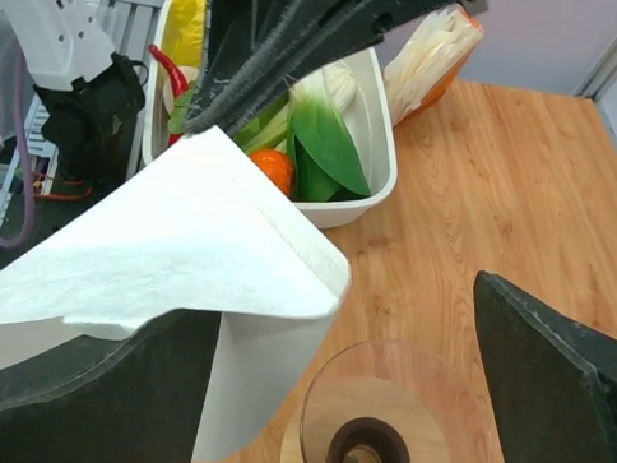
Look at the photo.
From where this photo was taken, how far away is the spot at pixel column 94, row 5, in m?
0.784 meters.
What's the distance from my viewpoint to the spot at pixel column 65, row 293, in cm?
13.5 centimeters.
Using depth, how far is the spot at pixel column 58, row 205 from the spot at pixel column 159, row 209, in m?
0.487 meters.
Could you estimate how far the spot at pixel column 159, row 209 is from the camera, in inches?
6.2 inches.
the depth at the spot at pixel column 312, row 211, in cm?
56.6 centimeters.
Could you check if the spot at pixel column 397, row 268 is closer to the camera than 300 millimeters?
No.
